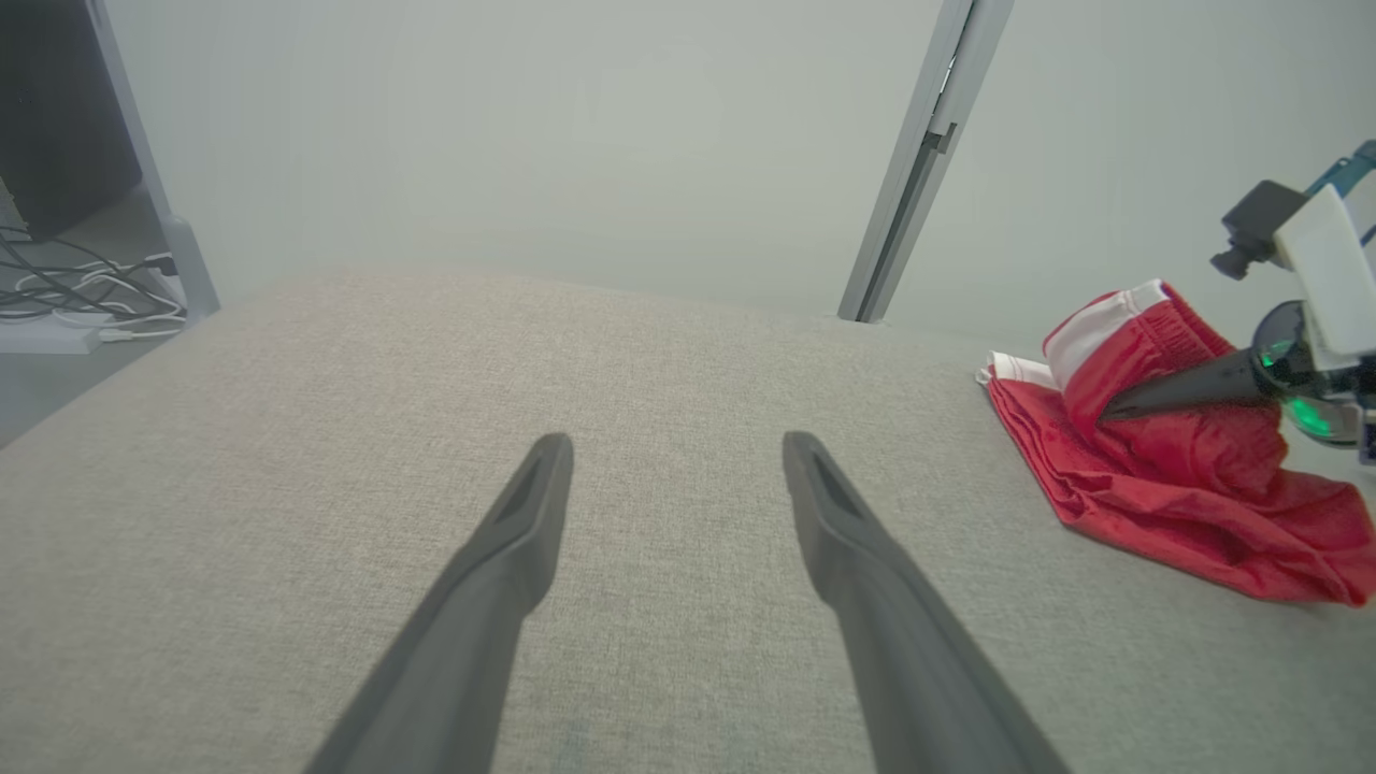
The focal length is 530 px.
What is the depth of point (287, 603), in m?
0.174
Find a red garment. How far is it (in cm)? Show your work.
Position in the image: (1167, 482)
Edge pixels: (1110, 544), (1269, 406)
Span in the image = √((1269 − 1110)² + (544 − 406)²) = 211 px
Actual span ≈ 9.9 cm
Distance = focal length × actual span / span in the image = 530 × 9.9 / 211 = 24.9 cm
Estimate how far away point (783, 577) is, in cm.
20.8
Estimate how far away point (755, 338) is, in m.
0.381
